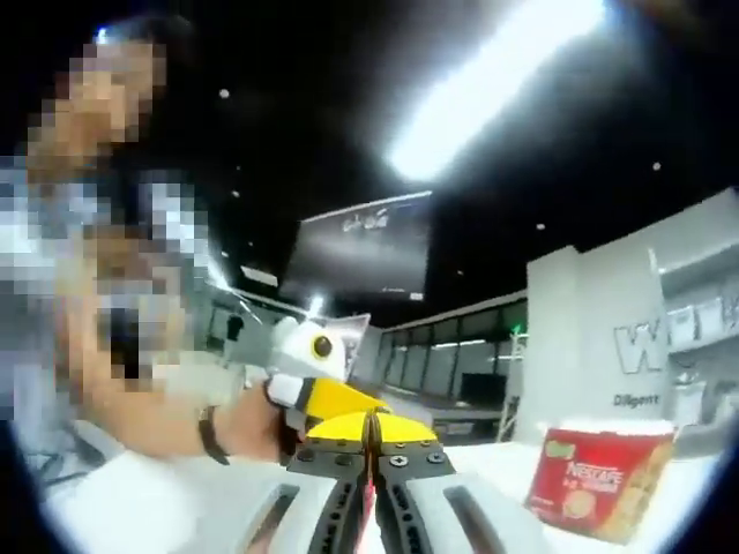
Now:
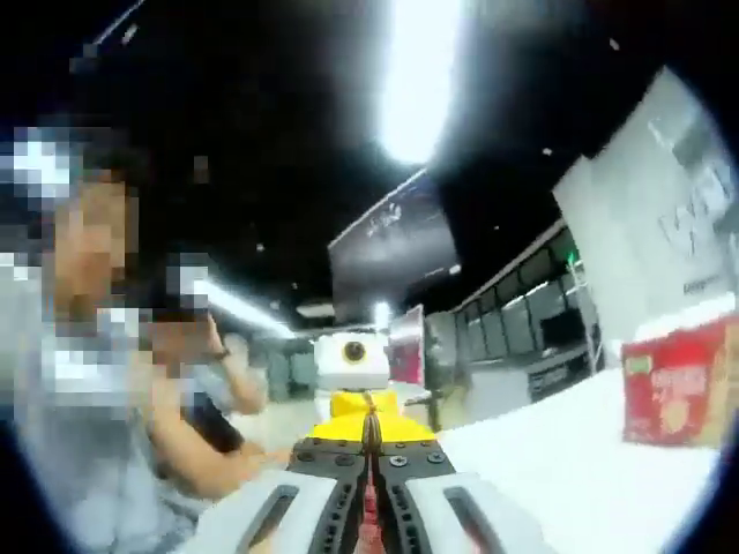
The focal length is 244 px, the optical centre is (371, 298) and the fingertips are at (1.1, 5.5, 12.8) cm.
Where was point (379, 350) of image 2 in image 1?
[341, 352]
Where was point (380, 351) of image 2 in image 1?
[342, 354]
